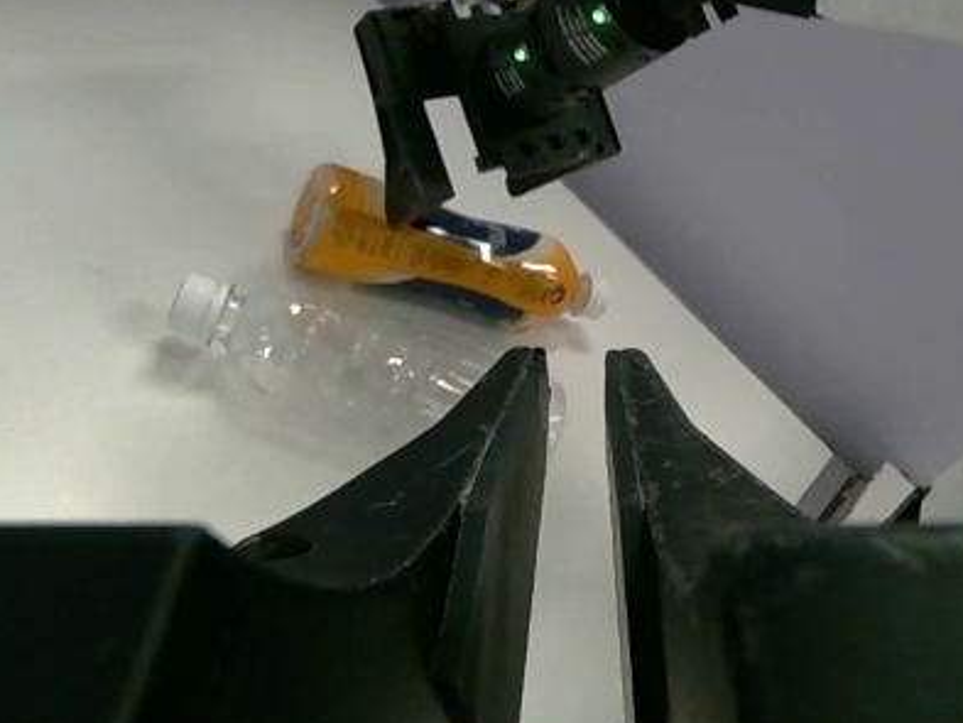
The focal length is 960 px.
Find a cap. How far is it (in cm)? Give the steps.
Location: (202, 295)
Edges: (185, 336), (210, 277)
Apparent size = sqrt((210 - 185)^2 + (336 - 277)^2) = 64 px
Physical size ≈ 3.1 cm
Depth = focal length * physical size / apparent size = 960 * 3.1 / 64 = 46.5 cm
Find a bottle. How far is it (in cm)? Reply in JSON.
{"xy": [327, 373], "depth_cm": 52.5}
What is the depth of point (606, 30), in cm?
41.9
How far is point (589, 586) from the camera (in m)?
0.52
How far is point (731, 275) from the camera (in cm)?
85.2
